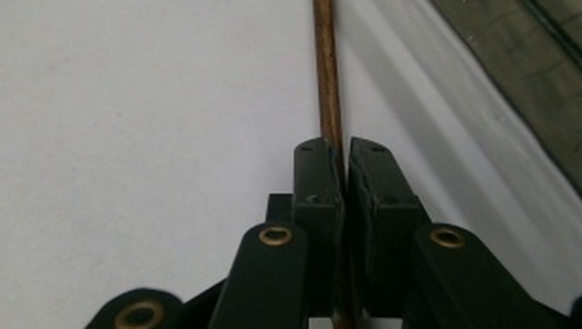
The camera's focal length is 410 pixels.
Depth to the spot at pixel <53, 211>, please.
The depth is 11.5 cm.
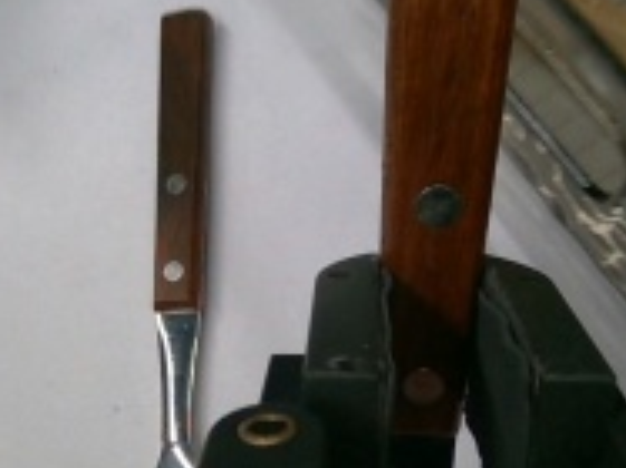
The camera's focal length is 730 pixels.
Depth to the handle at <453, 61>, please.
The depth is 7.5 cm.
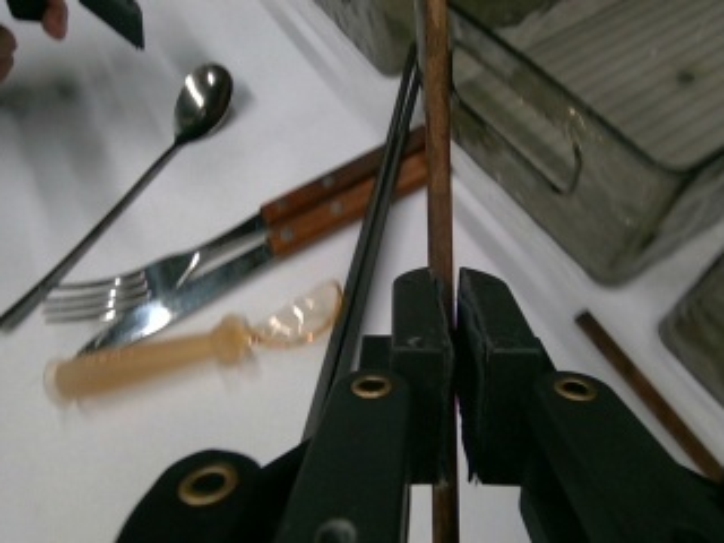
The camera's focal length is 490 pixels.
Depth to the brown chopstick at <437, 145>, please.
The depth is 10.2 cm.
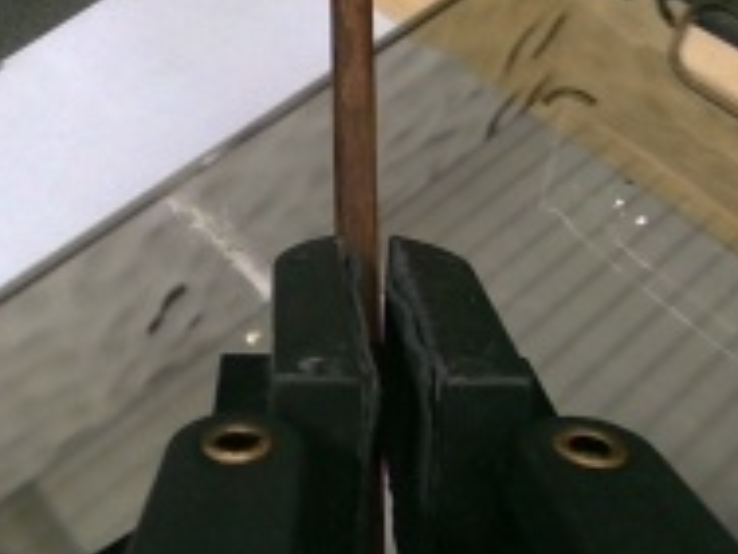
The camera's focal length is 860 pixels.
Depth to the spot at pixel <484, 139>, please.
The depth is 29.2 cm.
